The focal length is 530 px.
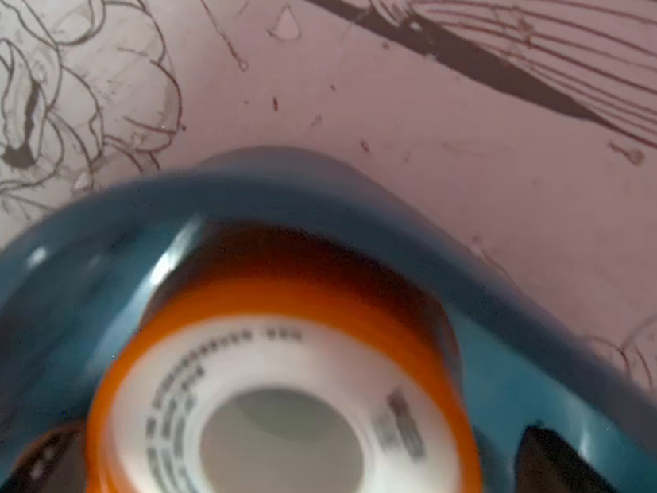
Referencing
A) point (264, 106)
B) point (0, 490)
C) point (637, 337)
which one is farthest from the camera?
point (637, 337)

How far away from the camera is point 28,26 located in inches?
4.79

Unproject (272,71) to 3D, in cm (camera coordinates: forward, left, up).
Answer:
(12.5, 1.4, 4.0)

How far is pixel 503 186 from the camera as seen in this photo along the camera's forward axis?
13.5 cm

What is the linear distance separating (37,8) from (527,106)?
120 mm

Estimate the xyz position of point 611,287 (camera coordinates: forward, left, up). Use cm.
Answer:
(14.4, -7.2, -0.9)

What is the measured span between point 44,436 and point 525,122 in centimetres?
12.9

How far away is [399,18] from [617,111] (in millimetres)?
56

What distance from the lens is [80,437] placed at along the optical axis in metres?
0.10

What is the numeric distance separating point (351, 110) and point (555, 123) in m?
0.05

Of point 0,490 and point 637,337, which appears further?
point 637,337

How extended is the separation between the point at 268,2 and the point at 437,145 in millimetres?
52

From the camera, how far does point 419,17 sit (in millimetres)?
120

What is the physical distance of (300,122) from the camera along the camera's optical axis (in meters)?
0.13

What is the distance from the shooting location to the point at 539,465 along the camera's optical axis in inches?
3.78

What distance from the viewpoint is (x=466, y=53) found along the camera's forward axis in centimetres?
12.3

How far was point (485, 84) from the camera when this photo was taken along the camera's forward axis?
12.6 centimetres

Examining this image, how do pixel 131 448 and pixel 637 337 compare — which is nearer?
pixel 131 448

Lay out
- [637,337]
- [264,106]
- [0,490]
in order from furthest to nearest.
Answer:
[637,337], [264,106], [0,490]

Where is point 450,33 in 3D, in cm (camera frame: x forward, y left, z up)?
(12.2, -2.9, 4.7)

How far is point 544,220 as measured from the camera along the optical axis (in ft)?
0.45

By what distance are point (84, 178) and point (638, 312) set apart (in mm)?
147

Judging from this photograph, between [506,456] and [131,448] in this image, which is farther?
[506,456]
